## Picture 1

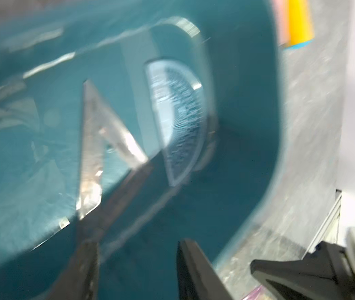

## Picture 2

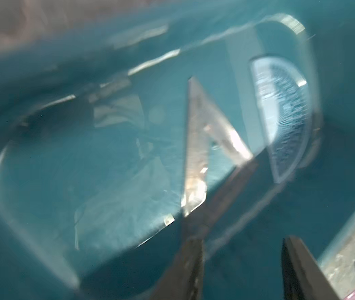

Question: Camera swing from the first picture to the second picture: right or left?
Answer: left

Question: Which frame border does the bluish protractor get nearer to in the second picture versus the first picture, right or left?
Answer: right

